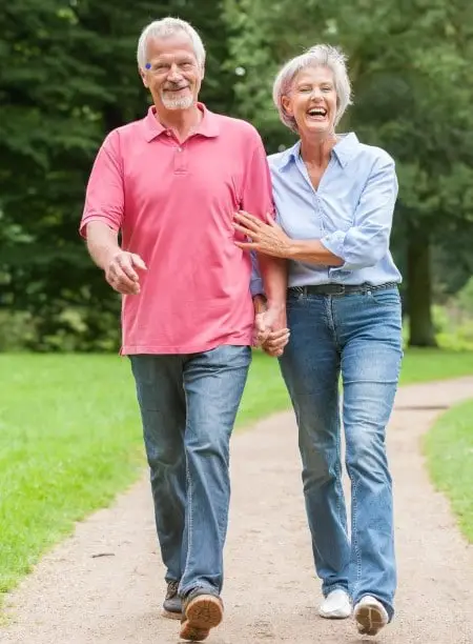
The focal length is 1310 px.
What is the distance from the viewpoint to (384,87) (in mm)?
28469

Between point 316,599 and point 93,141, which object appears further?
point 93,141

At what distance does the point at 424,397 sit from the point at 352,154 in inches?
498

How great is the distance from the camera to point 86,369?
19672 mm

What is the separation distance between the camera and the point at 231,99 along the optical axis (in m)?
27.3

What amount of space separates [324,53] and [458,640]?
215 cm

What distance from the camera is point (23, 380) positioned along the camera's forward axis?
1722cm

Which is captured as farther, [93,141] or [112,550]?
[93,141]

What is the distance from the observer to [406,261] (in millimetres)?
35344

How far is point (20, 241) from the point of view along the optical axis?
28500mm

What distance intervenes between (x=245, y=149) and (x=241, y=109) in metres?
21.9

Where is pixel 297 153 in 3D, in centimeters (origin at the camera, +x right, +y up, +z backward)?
(23, 63, -489)

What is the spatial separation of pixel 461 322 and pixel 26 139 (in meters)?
44.7

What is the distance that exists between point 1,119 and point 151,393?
22.4 m

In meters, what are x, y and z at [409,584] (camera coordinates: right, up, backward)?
(0.74, -1.12, -5.61)

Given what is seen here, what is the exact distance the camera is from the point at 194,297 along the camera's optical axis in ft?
15.2

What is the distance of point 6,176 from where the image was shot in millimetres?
28141

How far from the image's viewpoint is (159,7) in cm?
2692

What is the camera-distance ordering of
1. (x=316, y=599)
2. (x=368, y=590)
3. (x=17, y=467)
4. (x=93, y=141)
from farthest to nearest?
(x=93, y=141) > (x=17, y=467) > (x=316, y=599) > (x=368, y=590)

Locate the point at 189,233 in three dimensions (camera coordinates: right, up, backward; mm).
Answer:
(-163, 310, -4578)

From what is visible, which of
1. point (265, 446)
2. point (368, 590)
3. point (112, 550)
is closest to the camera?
point (368, 590)

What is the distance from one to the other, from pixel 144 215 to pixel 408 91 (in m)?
24.5

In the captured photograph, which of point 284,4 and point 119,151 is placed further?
point 284,4
